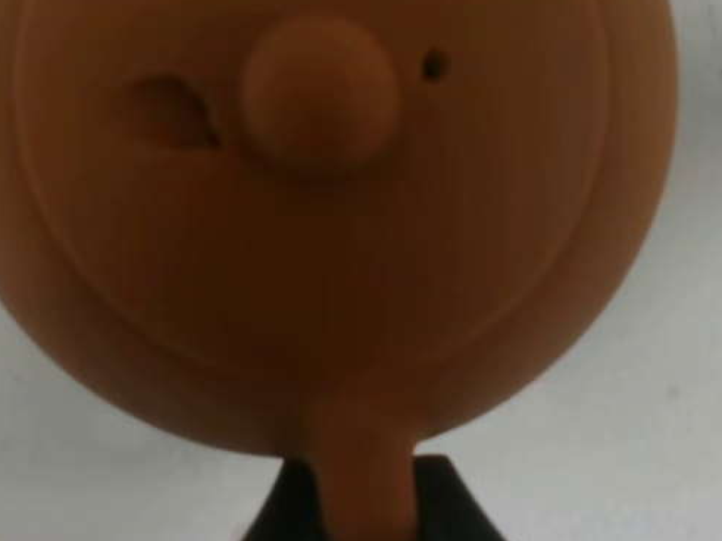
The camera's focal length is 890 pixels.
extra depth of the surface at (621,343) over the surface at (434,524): 6 cm.
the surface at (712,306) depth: 16 cm.
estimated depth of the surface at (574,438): 16 cm.
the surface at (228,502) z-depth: 16 cm.
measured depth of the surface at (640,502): 16 cm.
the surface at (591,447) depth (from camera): 16 cm.
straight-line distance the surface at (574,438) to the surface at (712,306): 3 cm.
